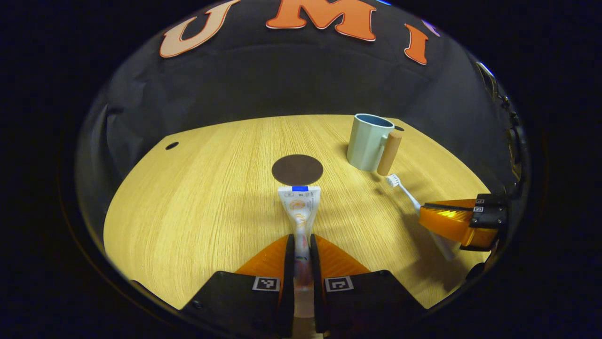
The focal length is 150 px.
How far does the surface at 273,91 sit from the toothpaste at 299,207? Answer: approximately 44.8cm
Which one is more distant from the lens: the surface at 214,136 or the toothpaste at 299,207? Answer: the surface at 214,136
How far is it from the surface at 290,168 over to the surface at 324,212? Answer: approximately 11.5cm
